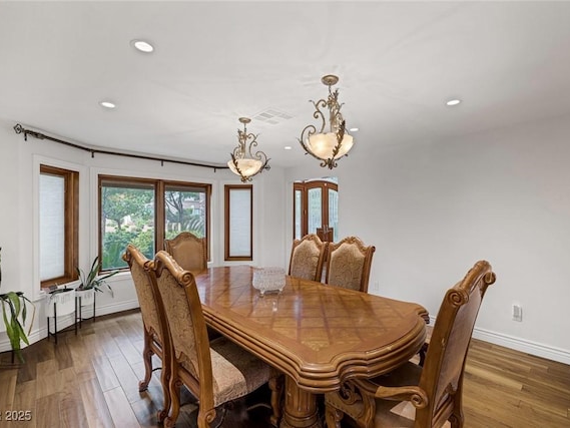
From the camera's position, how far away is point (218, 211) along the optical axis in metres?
5.21

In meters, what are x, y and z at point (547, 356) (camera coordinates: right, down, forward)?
(2.56, 1.39, 2.71)

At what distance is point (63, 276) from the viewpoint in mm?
3795

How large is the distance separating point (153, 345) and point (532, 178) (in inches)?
149

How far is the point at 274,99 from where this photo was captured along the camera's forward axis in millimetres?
2341

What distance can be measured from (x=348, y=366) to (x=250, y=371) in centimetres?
74

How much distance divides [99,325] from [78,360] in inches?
38.7

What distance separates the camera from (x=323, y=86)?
6.85ft

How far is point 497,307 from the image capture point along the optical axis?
3.06 m

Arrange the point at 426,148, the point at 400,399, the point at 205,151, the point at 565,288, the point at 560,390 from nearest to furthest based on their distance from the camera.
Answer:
the point at 400,399, the point at 560,390, the point at 565,288, the point at 426,148, the point at 205,151

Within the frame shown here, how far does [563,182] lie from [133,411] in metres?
4.10

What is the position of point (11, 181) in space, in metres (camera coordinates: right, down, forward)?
(-2.78, -0.33, 3.04)

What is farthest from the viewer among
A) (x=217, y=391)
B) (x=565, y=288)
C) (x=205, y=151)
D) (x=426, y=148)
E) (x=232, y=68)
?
(x=205, y=151)

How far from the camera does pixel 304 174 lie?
17.3 feet

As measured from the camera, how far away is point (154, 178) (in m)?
4.59

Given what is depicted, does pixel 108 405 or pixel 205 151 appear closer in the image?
pixel 108 405

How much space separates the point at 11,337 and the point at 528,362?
15.3ft

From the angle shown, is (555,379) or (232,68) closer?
(232,68)

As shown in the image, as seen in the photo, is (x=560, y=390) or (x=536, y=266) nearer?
(x=560, y=390)

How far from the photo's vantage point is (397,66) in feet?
5.91

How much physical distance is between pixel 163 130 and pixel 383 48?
2.52m

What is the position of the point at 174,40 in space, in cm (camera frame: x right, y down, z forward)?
(-59, -94, 158)

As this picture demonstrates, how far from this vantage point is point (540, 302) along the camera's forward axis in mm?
2780
